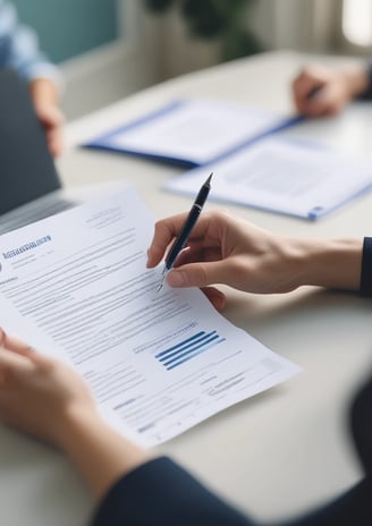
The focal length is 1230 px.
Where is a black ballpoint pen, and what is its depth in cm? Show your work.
Position in the image: (187, 227)
Opposite edges: (158, 289), (212, 172)
Apparent size = √((212 − 158)² + (289 − 172)²) = 129 px
True size ≈ 12.5 cm
Depth = focal length × true size / apparent size = 1230 × 12.5 / 129 = 119.2 cm
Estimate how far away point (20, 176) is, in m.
1.385
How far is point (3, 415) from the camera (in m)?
1.064
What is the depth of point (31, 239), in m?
1.171
